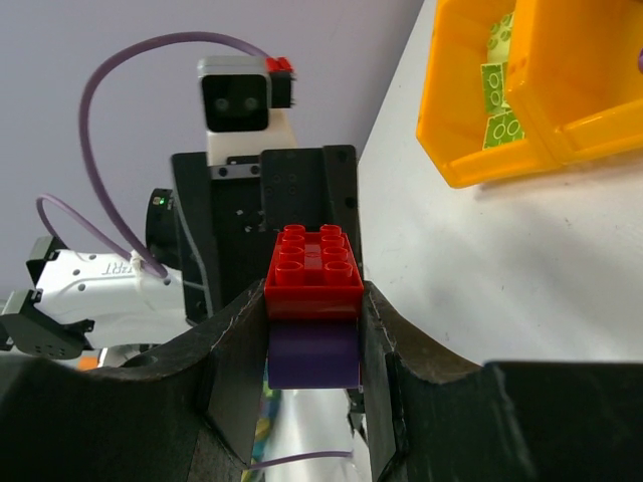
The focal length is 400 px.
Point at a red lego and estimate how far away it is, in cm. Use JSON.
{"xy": [313, 283], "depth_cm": 13.6}
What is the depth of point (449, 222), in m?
0.43
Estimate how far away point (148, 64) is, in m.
0.60
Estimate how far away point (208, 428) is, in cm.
7.2
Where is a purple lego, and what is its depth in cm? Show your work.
Position in the image: (311, 353)
Edges: (313, 320), (313, 388)
Size in pixels = 388 - 320 = 68 px
True size ≈ 2.2 cm
Distance from the camera = focal length * true size / size in pixels = 400 * 2.2 / 68 = 12.9 cm
